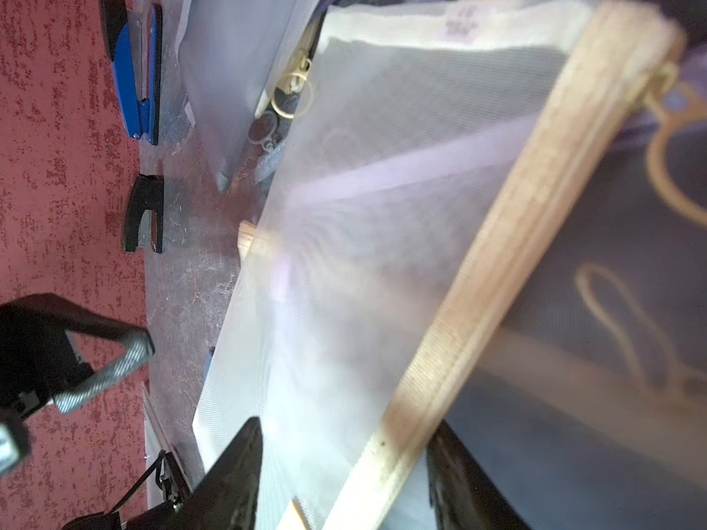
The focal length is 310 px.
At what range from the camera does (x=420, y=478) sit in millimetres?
122

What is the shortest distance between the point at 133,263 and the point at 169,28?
0.404 m

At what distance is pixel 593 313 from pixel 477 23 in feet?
0.279

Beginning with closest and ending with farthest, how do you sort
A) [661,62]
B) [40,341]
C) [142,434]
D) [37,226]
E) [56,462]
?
[661,62] < [40,341] < [37,226] < [56,462] < [142,434]

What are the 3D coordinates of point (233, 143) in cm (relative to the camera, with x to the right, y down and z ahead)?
(-7.3, -6.8, 18.2)

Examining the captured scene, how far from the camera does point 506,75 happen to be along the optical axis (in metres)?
0.089

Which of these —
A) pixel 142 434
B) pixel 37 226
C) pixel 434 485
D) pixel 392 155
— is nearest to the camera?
pixel 434 485

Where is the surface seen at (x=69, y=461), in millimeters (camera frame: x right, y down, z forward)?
(-529, 341, 550)

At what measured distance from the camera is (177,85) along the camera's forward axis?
34.2 centimetres

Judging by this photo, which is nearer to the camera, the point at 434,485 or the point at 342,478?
the point at 434,485

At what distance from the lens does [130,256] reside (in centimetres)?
57.7

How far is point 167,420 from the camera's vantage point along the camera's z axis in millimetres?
475

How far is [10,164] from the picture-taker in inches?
17.79

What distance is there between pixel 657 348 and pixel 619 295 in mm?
14

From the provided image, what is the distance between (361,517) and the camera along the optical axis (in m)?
0.101

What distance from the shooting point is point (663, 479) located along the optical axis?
0.262ft

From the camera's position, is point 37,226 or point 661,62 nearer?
point 661,62

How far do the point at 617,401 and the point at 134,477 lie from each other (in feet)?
2.811

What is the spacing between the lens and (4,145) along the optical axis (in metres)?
0.446

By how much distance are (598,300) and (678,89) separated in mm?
48

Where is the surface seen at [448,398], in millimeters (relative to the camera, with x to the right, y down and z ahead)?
(26, 35, 89)

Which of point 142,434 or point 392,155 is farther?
point 142,434

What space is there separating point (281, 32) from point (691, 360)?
179 millimetres
